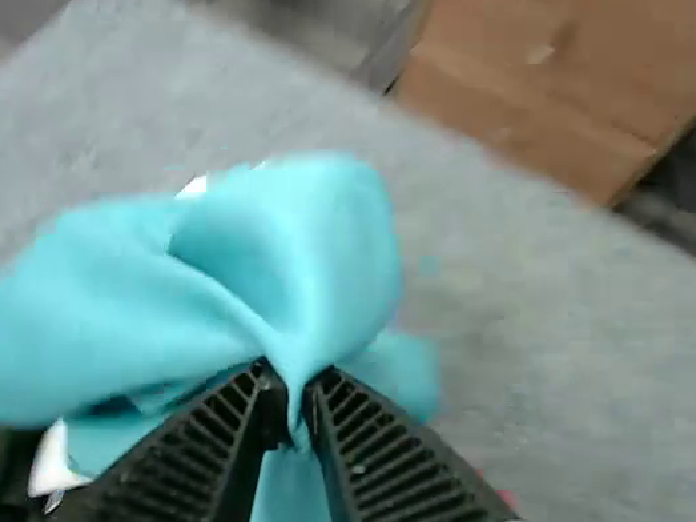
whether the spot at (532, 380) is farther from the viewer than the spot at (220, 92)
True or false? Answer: false
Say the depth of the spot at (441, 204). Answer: It's about 422mm away.
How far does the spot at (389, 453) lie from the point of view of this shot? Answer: About 94mm.
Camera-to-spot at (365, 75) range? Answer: Estimated at 1305mm.
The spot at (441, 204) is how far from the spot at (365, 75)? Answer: Somewhere around 953mm.
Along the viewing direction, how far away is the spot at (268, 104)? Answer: Somewhere near 465mm.
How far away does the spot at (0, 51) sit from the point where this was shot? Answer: Maybe 1314mm.
